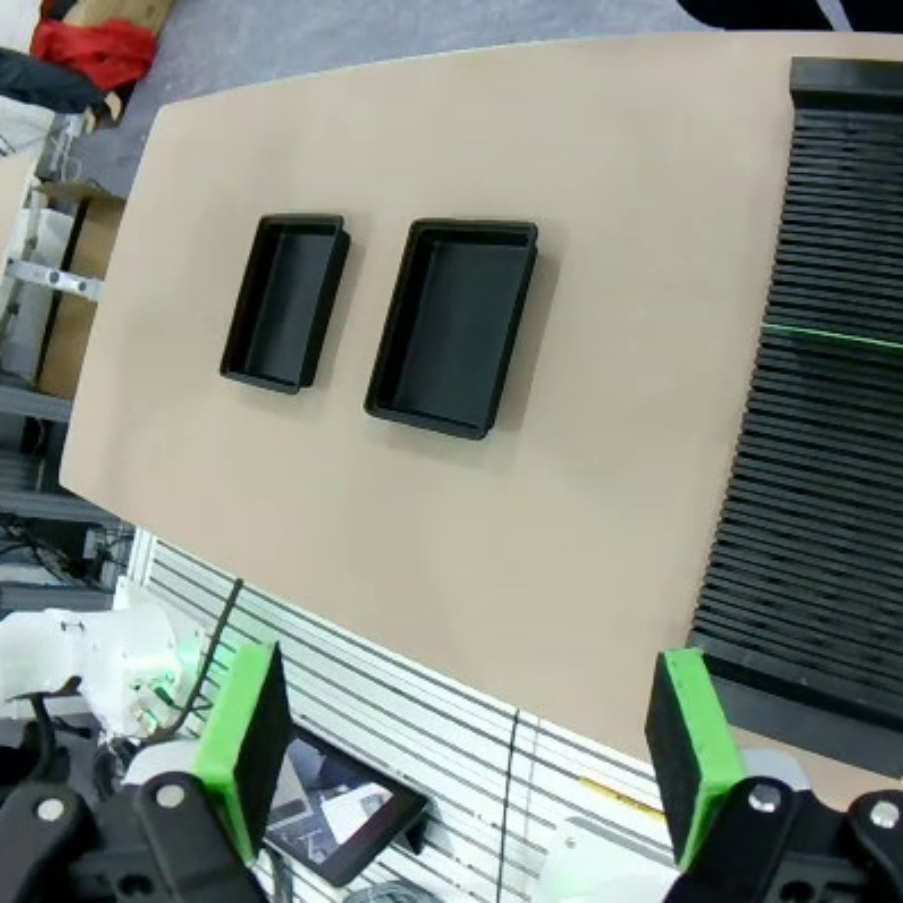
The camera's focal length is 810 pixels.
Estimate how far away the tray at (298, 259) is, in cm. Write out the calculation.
Physical span ≈ 19.1 cm
Edges: (262, 387), (308, 216)
Apparent span = sqrt((308 - 262)^2 + (387 - 216)^2) = 177 px
Distance from the camera = focal length * physical span / apparent span = 810 * 19.1 / 177 = 87.4 cm
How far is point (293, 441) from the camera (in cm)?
83.5
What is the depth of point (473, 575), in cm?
68.7
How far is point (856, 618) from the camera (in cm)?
48.2
